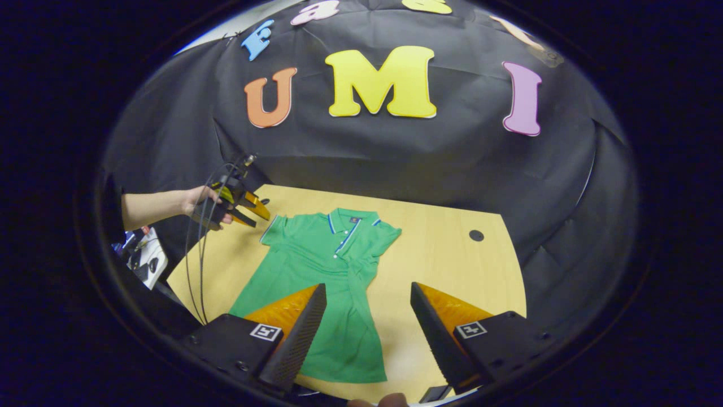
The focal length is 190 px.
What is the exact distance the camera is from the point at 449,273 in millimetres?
397

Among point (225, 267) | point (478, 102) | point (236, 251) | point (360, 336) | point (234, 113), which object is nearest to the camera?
point (360, 336)

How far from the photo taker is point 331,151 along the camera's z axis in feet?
2.093

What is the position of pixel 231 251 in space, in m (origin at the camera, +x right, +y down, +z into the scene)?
(-0.443, 0.164, 0.476)

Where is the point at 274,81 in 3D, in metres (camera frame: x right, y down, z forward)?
(-0.347, -0.566, 0.477)

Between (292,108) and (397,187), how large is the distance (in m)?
0.535

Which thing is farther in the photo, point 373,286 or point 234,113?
point 234,113

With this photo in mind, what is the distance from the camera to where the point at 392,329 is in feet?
0.951

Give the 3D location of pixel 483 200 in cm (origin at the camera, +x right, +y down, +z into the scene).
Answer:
(45.6, -3.4, 57.6)

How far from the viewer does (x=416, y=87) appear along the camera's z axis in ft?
1.338

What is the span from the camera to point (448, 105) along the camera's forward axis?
0.411 m

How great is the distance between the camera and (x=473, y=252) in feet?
1.455

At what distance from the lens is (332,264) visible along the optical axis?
445mm

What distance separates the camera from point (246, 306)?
0.312 m

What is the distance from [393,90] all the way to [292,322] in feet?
2.009

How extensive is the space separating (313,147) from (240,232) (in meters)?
0.457

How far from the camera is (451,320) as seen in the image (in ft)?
0.256

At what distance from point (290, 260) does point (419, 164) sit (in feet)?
1.714

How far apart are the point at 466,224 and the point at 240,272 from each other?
0.745m

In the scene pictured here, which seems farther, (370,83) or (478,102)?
(370,83)

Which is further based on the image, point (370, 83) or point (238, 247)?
point (238, 247)

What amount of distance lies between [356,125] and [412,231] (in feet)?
1.424

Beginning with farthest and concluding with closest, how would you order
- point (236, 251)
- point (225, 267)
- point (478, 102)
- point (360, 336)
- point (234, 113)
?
point (234, 113)
point (236, 251)
point (225, 267)
point (478, 102)
point (360, 336)
